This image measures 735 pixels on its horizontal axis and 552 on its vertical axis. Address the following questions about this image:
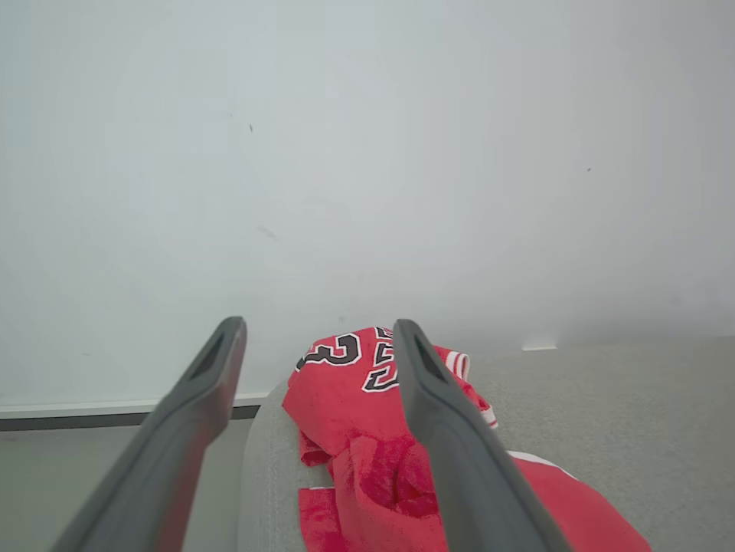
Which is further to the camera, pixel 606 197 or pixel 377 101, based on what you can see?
pixel 606 197

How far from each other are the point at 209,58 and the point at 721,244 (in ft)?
3.19

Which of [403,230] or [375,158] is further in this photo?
[403,230]

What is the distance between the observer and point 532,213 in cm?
67.6

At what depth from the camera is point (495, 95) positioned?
0.57 meters

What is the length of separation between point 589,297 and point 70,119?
938mm

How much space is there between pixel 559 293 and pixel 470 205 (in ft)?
0.94

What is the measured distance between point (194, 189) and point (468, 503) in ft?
1.90

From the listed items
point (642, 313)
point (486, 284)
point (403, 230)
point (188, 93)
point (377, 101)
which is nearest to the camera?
point (188, 93)

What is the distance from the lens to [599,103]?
60.5 centimetres

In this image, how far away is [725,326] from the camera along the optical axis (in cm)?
91.6

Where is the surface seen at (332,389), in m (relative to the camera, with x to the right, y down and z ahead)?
(-0.032, 0.103, 0.331)

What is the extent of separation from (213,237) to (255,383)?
1.078 ft

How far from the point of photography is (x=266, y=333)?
2.266 ft

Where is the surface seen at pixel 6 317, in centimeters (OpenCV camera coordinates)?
(-62.1, 6.7, 56.4)

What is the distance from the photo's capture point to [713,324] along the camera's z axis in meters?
0.91

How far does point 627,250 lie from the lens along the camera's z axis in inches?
29.62

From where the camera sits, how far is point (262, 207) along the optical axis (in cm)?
57.8

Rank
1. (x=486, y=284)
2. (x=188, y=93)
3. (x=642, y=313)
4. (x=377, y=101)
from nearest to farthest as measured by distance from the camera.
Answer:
(x=188, y=93)
(x=377, y=101)
(x=486, y=284)
(x=642, y=313)

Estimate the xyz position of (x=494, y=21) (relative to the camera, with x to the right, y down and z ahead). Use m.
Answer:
(0.163, -0.330, 0.526)

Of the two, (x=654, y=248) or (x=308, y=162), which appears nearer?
(x=308, y=162)

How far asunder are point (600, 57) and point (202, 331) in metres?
0.76

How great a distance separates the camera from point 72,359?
24.77 inches
